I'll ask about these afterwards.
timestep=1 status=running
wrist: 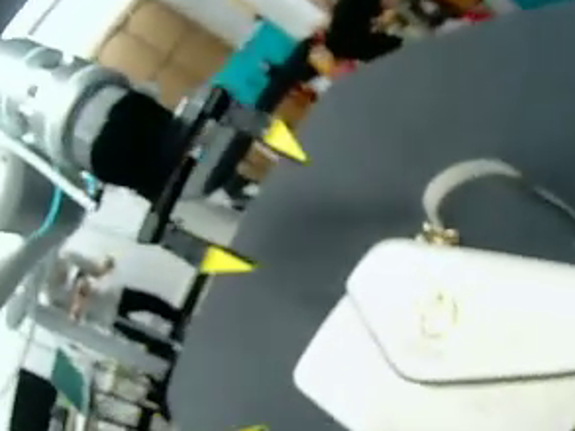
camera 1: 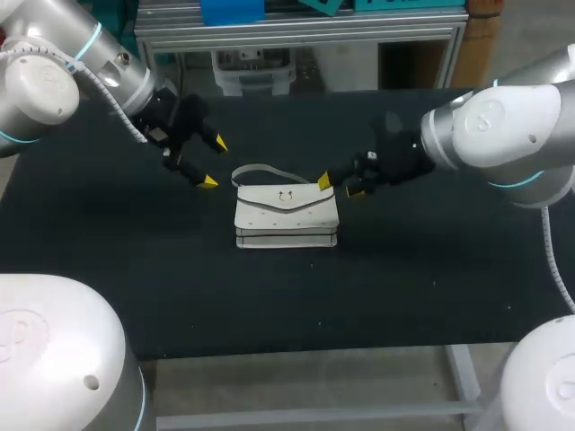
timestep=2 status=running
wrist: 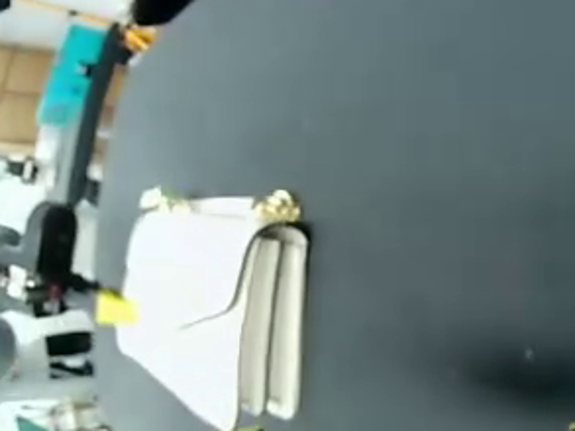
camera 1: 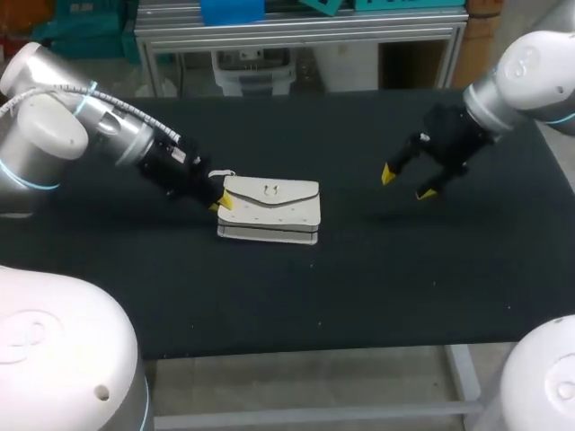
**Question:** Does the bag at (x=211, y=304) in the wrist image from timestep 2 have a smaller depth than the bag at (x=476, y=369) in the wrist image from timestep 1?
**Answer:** no

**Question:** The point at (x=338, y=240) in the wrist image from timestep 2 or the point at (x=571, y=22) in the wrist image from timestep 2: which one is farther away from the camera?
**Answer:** point at (x=338, y=240) in the wrist image from timestep 2

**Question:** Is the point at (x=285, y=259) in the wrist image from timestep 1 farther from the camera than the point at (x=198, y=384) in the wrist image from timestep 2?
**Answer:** yes

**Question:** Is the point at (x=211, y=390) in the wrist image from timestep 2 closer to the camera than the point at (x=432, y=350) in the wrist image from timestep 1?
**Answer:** no

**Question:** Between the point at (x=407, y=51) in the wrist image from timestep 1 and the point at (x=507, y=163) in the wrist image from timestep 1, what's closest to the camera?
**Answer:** point at (x=507, y=163) in the wrist image from timestep 1

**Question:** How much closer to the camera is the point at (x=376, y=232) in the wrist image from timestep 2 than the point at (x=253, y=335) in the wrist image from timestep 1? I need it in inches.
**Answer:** 10.7

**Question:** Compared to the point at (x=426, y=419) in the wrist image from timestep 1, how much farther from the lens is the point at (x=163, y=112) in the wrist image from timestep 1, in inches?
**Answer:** 5.0

